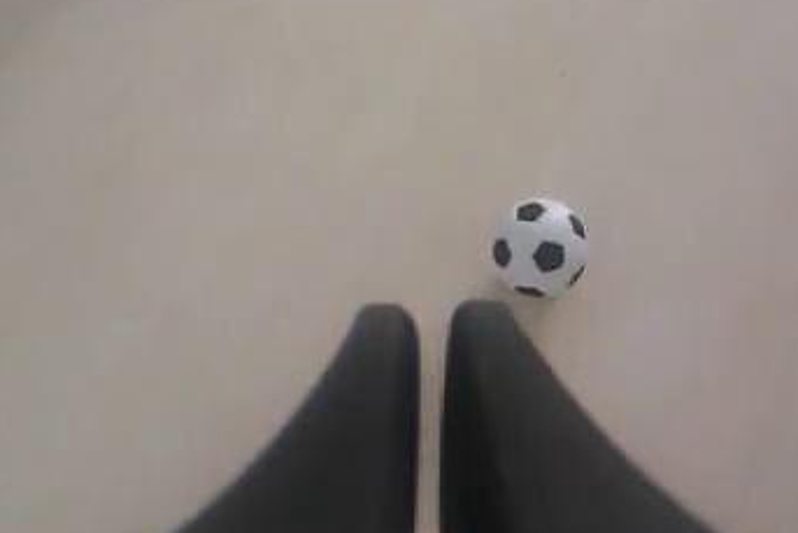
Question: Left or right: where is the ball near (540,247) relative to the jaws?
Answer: right

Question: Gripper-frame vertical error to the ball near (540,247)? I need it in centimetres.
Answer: 10.1 centimetres down

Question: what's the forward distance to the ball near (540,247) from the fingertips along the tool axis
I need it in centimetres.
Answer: 25.2 centimetres

